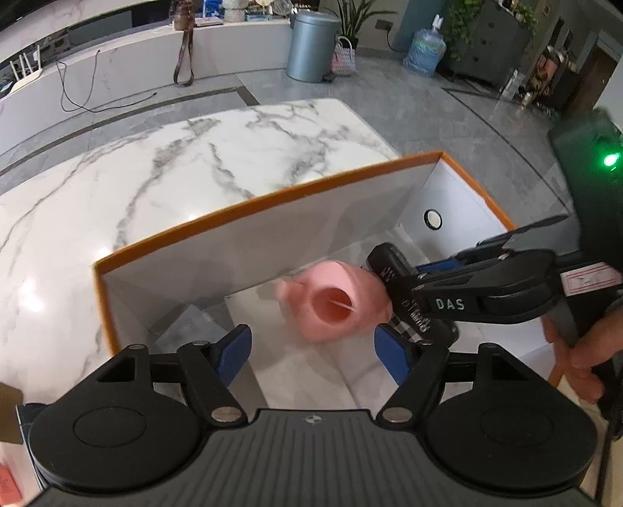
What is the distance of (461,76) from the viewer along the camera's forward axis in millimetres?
2161

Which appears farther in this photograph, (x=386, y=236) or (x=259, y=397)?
(x=386, y=236)

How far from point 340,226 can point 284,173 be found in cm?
14.5

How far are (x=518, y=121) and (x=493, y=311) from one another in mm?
3005

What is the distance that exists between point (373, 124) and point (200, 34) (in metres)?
1.004

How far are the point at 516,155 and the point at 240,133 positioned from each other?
194.7 centimetres

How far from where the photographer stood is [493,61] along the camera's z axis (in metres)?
1.986

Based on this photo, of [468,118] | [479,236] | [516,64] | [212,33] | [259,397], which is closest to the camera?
[259,397]

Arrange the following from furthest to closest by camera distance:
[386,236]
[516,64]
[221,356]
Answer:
[516,64] → [386,236] → [221,356]

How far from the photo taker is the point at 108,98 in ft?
3.412

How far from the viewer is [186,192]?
1.022ft

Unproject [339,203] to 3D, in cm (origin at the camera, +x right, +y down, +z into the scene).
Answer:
(2.1, -4.4, 22.0)

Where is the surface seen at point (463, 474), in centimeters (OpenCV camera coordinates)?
(2.8, 3.9, 3.7)

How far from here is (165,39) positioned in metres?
0.973

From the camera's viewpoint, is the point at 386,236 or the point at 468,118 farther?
the point at 468,118

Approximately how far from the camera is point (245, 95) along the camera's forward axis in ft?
3.985

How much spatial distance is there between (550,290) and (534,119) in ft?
12.338

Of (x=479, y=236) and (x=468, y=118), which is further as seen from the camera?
(x=468, y=118)

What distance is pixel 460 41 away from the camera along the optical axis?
67.62 inches

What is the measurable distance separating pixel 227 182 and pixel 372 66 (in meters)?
2.042

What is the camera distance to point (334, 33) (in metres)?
1.173

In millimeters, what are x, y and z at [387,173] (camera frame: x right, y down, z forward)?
(60, -70, 222)

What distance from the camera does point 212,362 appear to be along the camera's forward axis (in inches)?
3.57
